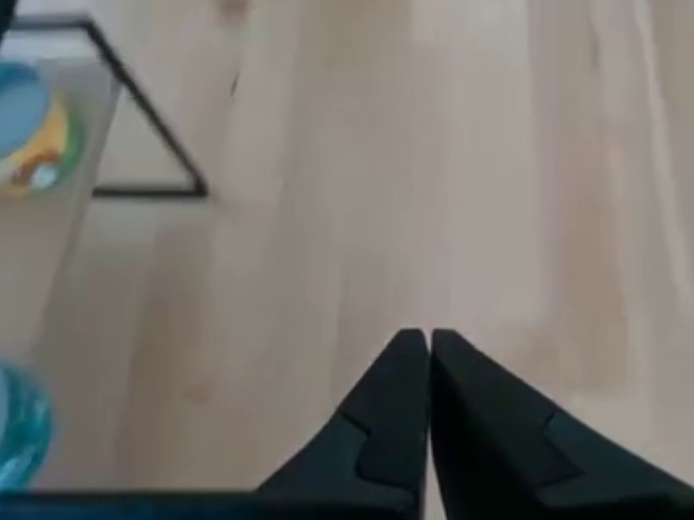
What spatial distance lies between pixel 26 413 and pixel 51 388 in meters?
0.198

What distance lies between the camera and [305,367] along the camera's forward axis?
42.4cm

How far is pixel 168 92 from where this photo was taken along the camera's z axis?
535 millimetres

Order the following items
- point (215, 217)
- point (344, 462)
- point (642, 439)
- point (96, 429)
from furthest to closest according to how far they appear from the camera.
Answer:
1. point (215, 217)
2. point (96, 429)
3. point (642, 439)
4. point (344, 462)

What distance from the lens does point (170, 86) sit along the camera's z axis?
53.8 centimetres

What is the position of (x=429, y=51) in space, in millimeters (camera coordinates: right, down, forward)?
(68, -171, 514)

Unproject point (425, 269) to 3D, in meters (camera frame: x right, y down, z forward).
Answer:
(0.055, 0.007, 0.439)

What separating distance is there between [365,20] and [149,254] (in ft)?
0.871

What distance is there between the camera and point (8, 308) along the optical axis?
0.302 m

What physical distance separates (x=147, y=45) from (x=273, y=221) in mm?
220

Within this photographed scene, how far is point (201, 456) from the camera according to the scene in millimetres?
410

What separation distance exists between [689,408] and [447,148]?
24.0 centimetres

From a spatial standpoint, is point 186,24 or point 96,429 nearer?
point 96,429

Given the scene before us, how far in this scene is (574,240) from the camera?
43.2cm

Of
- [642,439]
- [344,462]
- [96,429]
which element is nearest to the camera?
[344,462]

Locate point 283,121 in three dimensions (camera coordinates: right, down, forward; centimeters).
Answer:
(-5.0, -11.1, 50.7)

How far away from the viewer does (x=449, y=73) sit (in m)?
0.503

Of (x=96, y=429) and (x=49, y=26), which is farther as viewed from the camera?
(x=49, y=26)

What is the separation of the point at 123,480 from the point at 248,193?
218 millimetres

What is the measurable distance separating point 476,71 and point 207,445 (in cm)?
34.5

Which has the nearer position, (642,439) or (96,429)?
(642,439)

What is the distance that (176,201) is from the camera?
49.1cm

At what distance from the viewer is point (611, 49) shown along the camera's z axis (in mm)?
490
